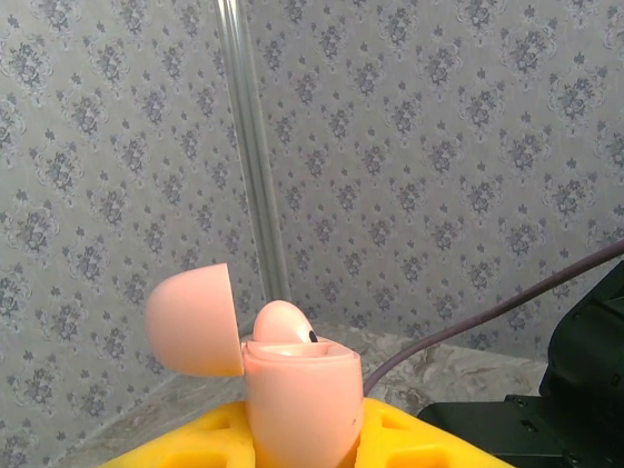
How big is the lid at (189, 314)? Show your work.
True span ≈ 2.0 cm
Edge pixels: (183, 273), (199, 375)
Apparent span = √((199 - 183)² + (375 - 273)²) = 103 px
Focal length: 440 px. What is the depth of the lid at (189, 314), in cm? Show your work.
Depth = focal length × true span / apparent span = 440 × 2.0 / 103 = 8.5 cm
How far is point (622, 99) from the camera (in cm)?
54.0
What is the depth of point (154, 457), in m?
0.07
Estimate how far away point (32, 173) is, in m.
0.54
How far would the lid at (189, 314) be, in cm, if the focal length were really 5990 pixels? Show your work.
Depth = focal length × true span / apparent span = 5990 × 2.0 / 103 = 116.3 cm
